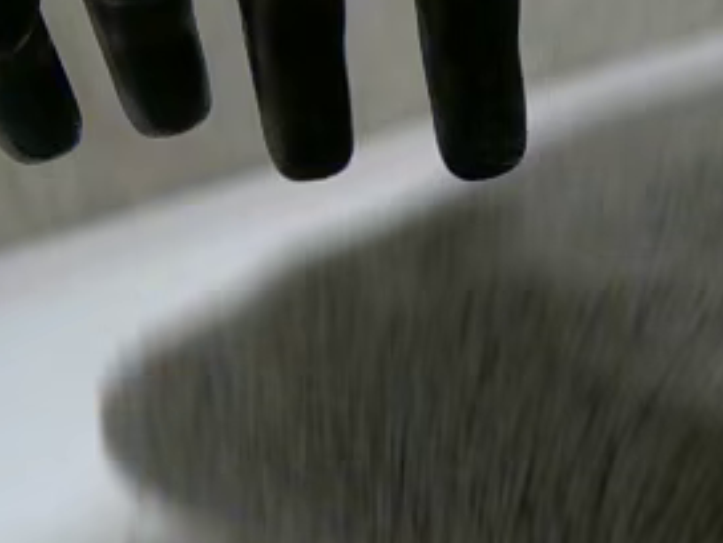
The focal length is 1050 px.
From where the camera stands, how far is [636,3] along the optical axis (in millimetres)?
850

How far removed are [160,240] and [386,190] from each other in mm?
130

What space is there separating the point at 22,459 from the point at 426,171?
13.30 inches

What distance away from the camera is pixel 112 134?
679 mm

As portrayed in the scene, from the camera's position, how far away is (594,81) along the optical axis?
805 millimetres

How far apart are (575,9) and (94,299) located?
47.4 cm

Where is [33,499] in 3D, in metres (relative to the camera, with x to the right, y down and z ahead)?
(-0.109, 0.076, 0.354)

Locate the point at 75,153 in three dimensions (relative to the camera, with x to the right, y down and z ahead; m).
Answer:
(-0.170, -0.069, 0.670)

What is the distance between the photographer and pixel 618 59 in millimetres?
847

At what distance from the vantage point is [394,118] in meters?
0.76

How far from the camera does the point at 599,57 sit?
839mm

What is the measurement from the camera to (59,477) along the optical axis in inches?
14.35

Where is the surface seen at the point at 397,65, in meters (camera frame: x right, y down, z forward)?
(0.027, -0.142, 0.761)

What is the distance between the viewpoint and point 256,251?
544mm

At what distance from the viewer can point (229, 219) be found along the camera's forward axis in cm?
61.3
